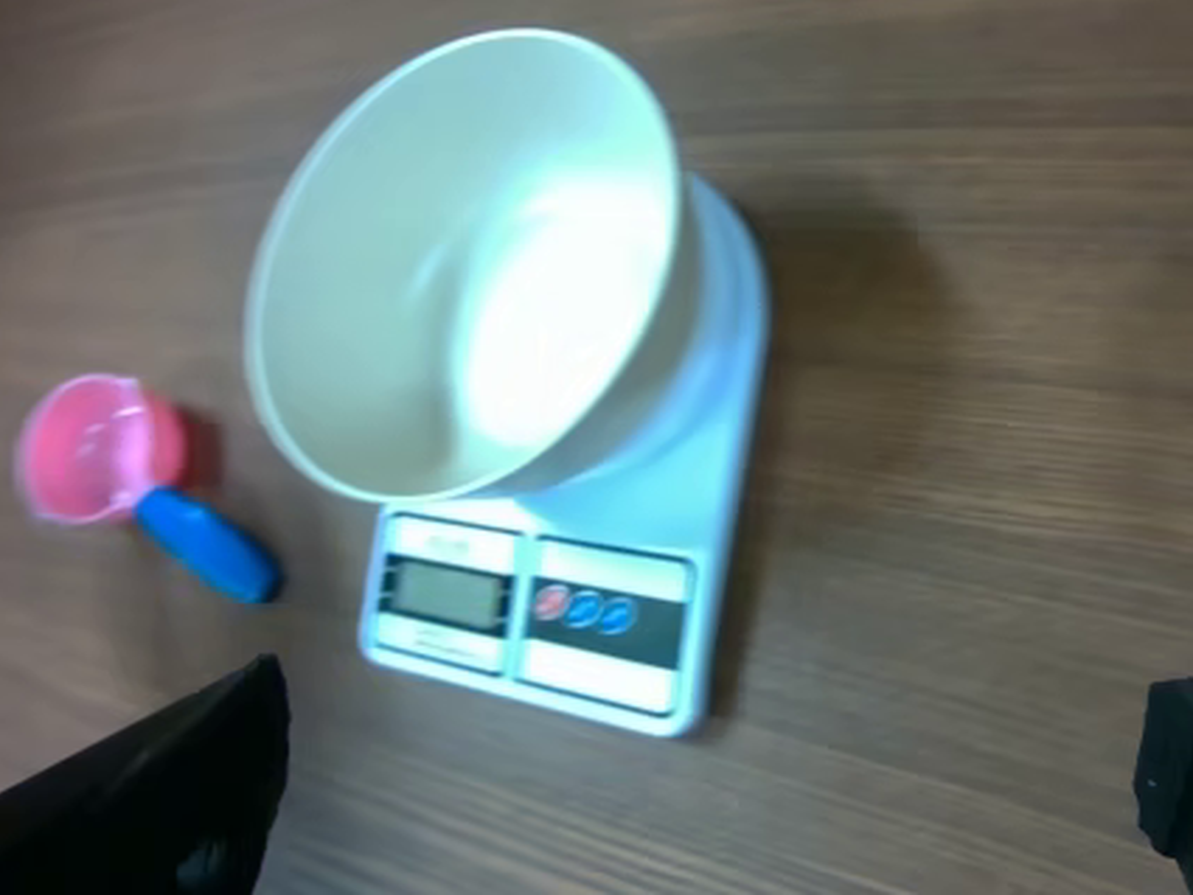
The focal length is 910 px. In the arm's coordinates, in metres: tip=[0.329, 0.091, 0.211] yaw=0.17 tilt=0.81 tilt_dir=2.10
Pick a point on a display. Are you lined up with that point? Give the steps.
Display: pixel (447, 596)
Going straight down, the gripper lands at: (973, 699)
Gap right in the image ≈ -0.199 m
Gap up in the image ≈ 0.037 m
Image right, in the arm's axes = (cos(yaw), sin(yaw)) = (cos(0.17), sin(0.17)) = (0.986, 0.169)
Image up, in the arm's axes = (-sin(yaw), cos(yaw)) = (-0.169, 0.986)
Move = gap right · image right + gap up · image up = -0.199 · (0.986, 0.169) + 0.037 · (-0.169, 0.986) = (-0.202, 0.003) m
Target = tip + move = (0.329, 0.091) + (-0.202, 0.003) = (0.127, 0.094) m
Length of the move = √((-0.202)² + 0.003²) = 0.202 m
Lined up (within 0.02 m)? 0.202 ≥ 0.02, so no
